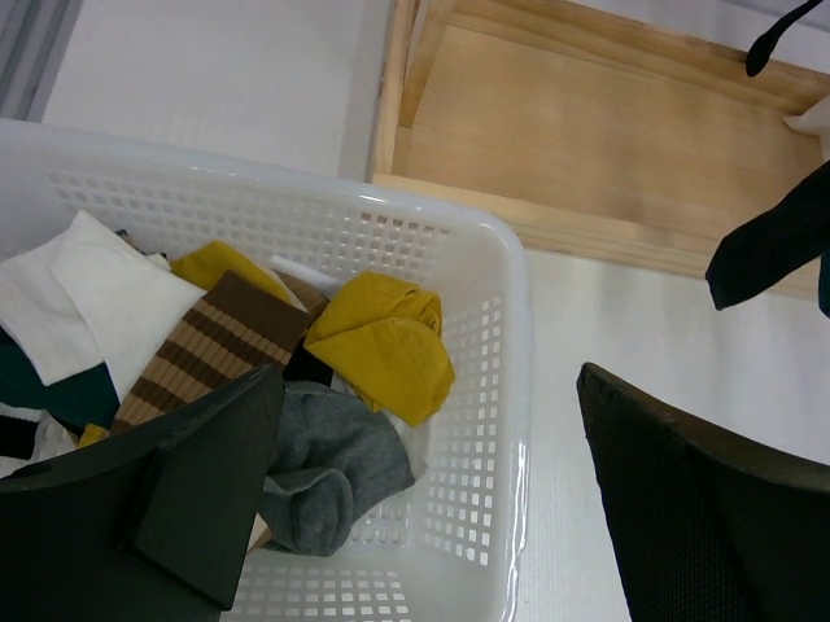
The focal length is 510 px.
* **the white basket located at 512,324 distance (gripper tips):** 17.2 centimetres.
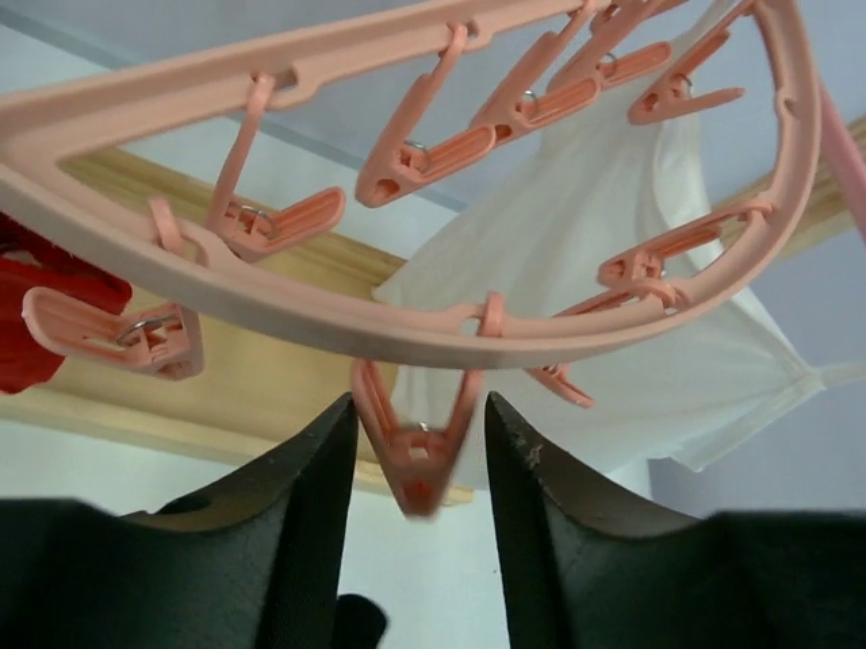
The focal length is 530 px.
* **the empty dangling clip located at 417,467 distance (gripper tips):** 2.4 centimetres.
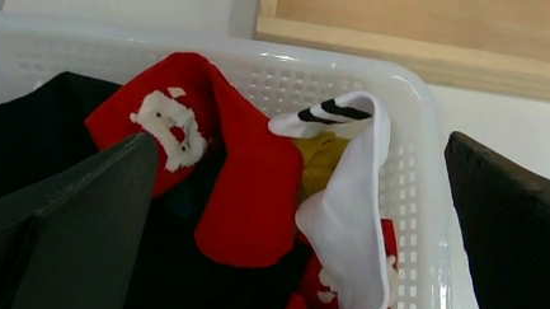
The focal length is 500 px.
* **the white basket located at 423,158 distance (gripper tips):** 19.8 centimetres.
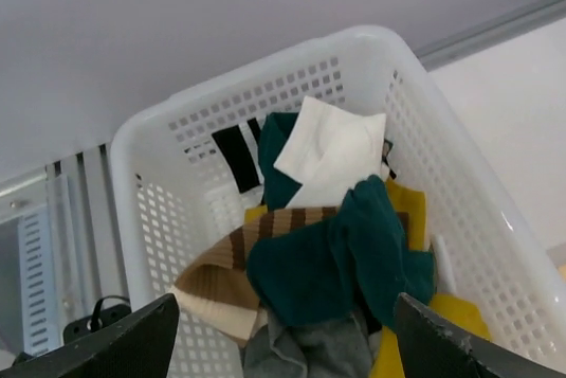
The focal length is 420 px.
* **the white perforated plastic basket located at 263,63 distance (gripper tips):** 27.4 centimetres.
